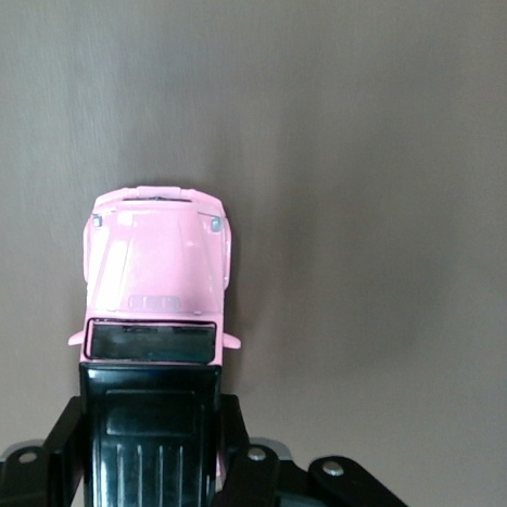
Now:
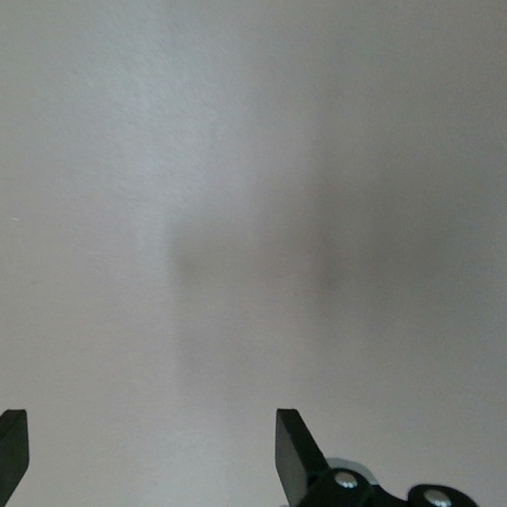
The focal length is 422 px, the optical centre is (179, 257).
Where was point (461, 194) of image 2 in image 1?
[477, 370]
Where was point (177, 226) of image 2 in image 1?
[66, 379]
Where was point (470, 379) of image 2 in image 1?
out of view
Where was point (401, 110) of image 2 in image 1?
[408, 246]
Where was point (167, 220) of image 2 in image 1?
[51, 370]
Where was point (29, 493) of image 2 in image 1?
out of view
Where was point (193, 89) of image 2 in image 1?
[102, 179]
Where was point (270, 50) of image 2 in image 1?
[227, 135]
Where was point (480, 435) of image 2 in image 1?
out of view
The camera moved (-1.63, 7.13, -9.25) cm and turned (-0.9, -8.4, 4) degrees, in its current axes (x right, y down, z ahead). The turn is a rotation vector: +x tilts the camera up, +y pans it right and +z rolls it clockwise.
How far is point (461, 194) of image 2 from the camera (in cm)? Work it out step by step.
Match in image 1: (477, 370)
Lens distortion: small
Corrected for the turn = (477, 370) rotated by (0.9, 8.4, -4) degrees = (588, 351)
Disparity in y = 351 - 194 = 157 px
Pixels from centre = 351 - 257 = 94 px
Depth = (focal length × move down - pixels from centre × move ahead) / disparity = (422 × 7.13 - 94 × (-9.25)) / 157 = (3008.86 - (-869.5)) / 157 = 3878.36 / 157 = 24.7 cm
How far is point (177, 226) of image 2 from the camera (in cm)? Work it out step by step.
Match in image 1: (66, 379)
Lens distortion: small
Corrected for the turn = (66, 379) rotated by (0.9, 8.4, -4) degrees = (139, 374)
Disparity in y = 374 - 226 = 148 px
Pixels from centre = 374 - 257 = 117 px
Depth = (focal length × move down - pixels from centre × move ahead) / disparity = (422 × 7.13 - 117 × (-9.25)) / 148 = (3008.86 - (-1082.25)) / 148 = 4091.11 / 148 = 27.6 cm
